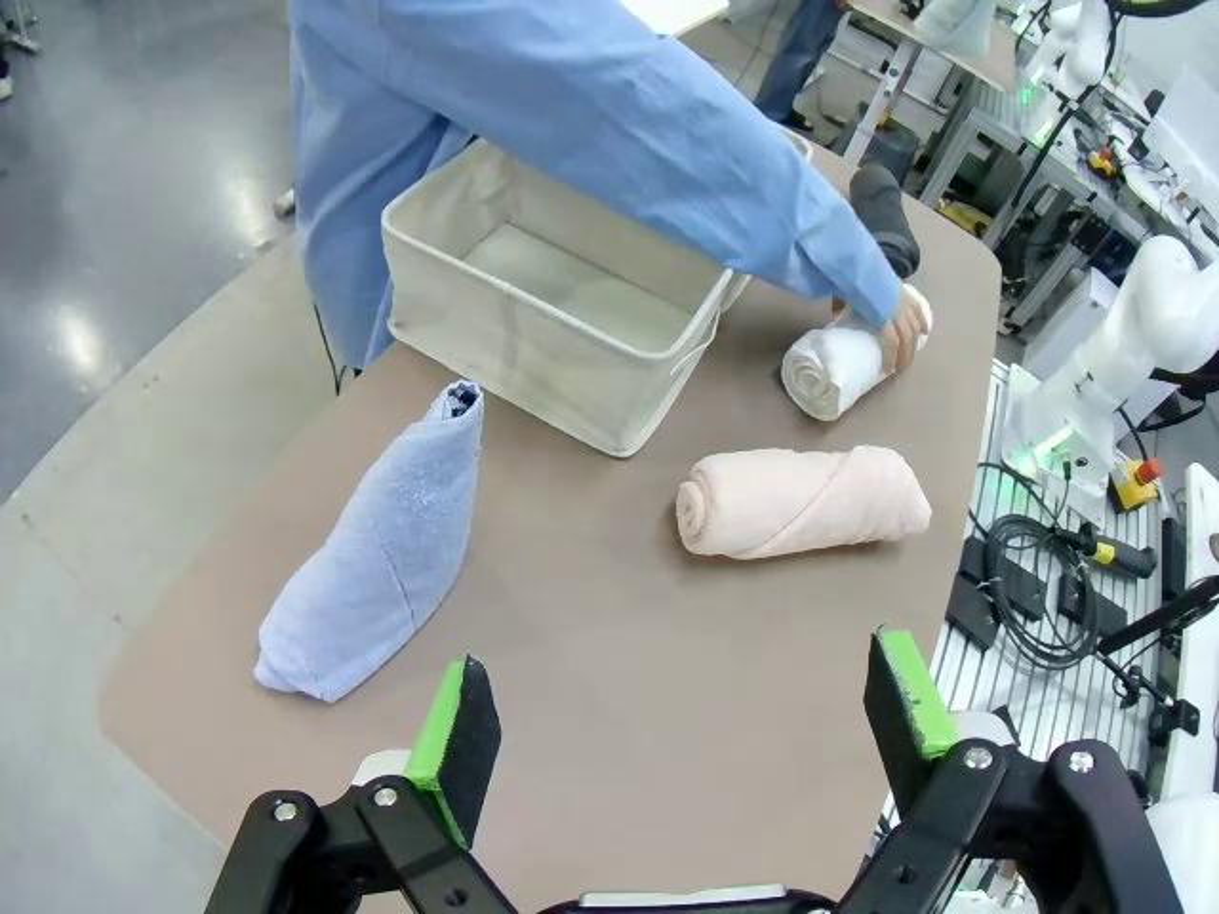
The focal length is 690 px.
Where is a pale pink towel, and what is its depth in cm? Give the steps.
Pixel: (751, 503)
Opposite edges: (797, 451), (807, 548)
Apparent size = √((807 − 797)² + (548 − 451)²) = 98 px
Actual size ≈ 8.3 cm
Depth = focal length × actual size ÷ apparent size = 690 × 8.3 ÷ 98 = 58.4 cm
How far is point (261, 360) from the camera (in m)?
1.611
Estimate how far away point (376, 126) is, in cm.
57.3
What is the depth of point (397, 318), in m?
0.624
